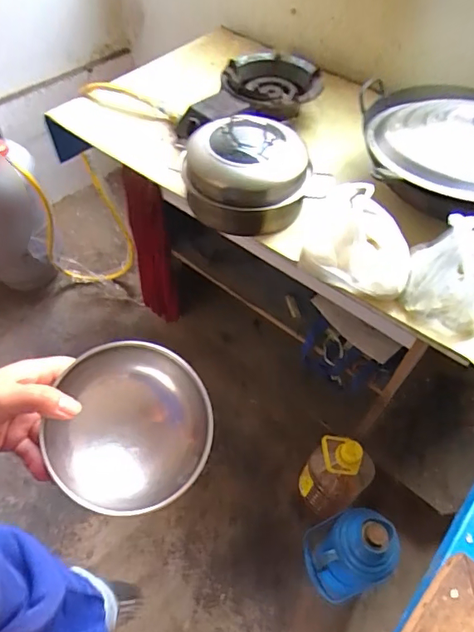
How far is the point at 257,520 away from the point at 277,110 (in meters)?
1.072

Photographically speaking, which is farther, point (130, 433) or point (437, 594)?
point (437, 594)

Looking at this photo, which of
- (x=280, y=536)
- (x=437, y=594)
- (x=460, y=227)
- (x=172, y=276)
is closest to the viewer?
(x=437, y=594)

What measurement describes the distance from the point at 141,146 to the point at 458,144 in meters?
0.697

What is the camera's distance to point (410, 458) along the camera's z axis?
125.6 cm

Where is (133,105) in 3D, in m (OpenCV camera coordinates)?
(-0.264, -0.537, 1.176)

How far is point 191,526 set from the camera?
128.0cm

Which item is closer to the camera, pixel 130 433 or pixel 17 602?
pixel 130 433

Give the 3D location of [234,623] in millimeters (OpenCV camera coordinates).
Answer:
(-6, 747, 1129)

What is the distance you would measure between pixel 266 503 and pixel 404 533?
371 mm

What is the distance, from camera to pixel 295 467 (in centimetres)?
136.8

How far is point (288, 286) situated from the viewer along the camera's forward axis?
1.160 m

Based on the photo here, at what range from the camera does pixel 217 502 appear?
133.2 centimetres

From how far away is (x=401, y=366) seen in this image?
1.014 m

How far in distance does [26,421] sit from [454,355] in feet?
2.198

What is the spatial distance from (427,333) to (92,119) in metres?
0.952

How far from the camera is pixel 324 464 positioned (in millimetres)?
1141

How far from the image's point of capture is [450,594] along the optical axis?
0.516 metres

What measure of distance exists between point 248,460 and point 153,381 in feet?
3.438

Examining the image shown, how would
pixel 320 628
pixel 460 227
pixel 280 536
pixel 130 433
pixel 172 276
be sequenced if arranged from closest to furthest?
1. pixel 130 433
2. pixel 460 227
3. pixel 320 628
4. pixel 280 536
5. pixel 172 276

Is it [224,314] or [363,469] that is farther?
[224,314]

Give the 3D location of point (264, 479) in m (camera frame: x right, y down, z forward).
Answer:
(0.080, 0.479, 1.359)
